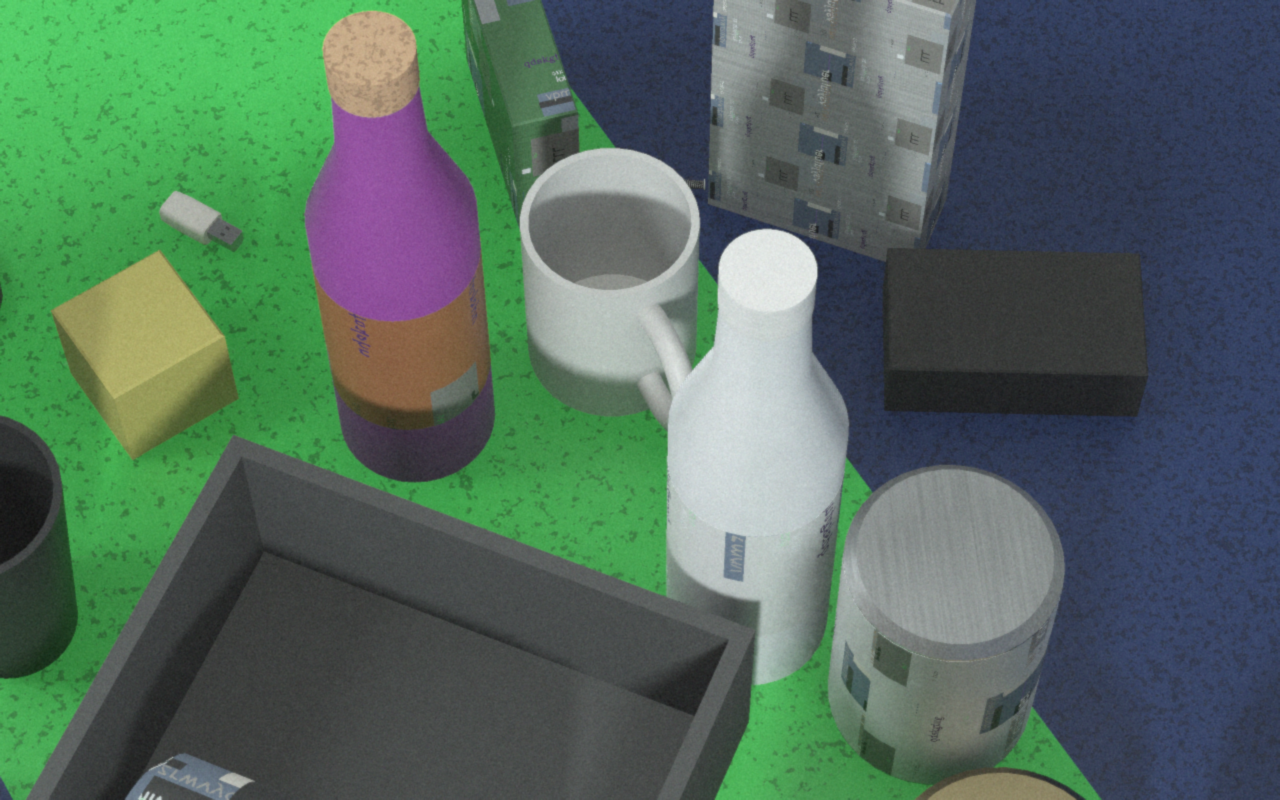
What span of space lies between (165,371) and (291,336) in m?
0.07

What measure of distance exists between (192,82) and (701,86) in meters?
0.21

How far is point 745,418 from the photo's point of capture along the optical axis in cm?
95.3

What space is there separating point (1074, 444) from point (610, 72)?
0.25 m

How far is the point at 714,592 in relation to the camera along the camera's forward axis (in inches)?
40.80

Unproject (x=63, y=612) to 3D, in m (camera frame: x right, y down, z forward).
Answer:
(-0.208, 0.077, 1.077)

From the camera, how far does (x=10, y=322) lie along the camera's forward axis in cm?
117.5

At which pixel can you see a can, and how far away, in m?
(942, 621), 0.983 m

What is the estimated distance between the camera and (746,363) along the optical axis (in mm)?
931

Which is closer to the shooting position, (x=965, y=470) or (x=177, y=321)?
(x=965, y=470)

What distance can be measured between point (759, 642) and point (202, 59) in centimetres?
36.6

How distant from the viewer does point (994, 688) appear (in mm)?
1005

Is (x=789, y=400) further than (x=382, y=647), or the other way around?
(x=382, y=647)

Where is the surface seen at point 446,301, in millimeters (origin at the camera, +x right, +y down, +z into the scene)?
(-67, -34, 1040)

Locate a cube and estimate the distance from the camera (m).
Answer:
(146,354), 1.111 m

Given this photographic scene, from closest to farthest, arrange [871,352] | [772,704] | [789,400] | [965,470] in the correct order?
[789,400], [965,470], [772,704], [871,352]

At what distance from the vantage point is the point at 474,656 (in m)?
1.10

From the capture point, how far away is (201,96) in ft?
4.04

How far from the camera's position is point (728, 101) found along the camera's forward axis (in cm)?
113.9
